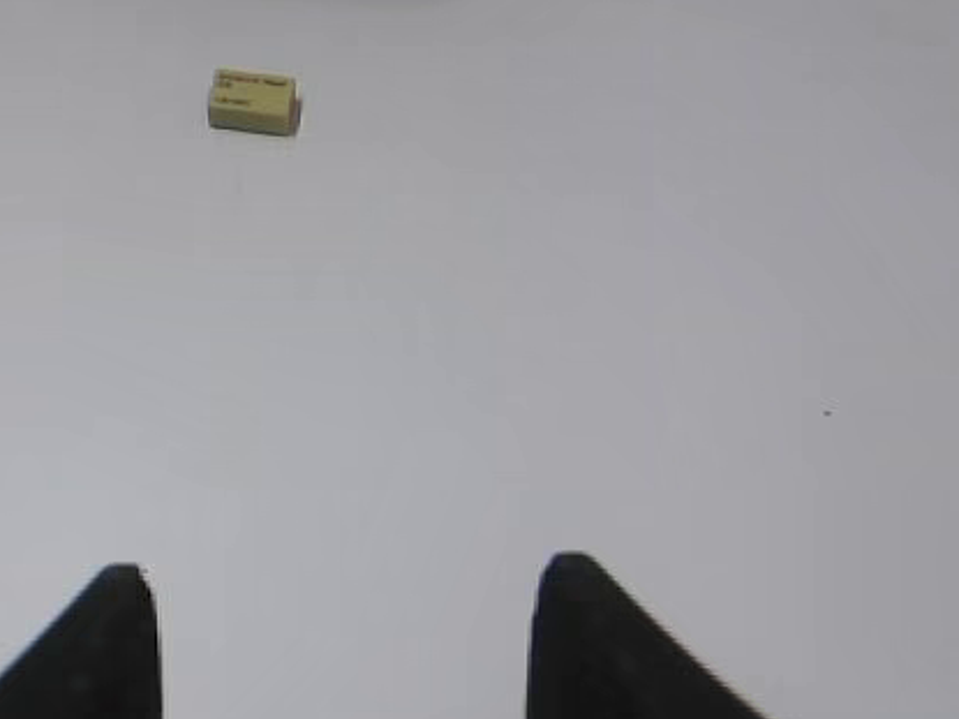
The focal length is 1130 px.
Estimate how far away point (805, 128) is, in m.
0.446
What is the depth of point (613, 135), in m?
0.443
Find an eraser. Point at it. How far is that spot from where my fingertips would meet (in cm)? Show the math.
Where the fingertips would meet: pixel (352, 647), depth ≈ 12.1 cm
Eraser: pixel (248, 100), depth ≈ 43.5 cm
Forward = object depth − fingertip depth = 43.5 − 12.1 = 31.4 cm
Right of the fingertips ≈ -4.3 cm
Down from the fingertips ≈ -14.4 cm
Total distance = √(forward² + right² + down²) = √(31.4² + (-4.3)² + (-14.4)²) = 34.8 cm
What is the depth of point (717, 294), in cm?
40.5
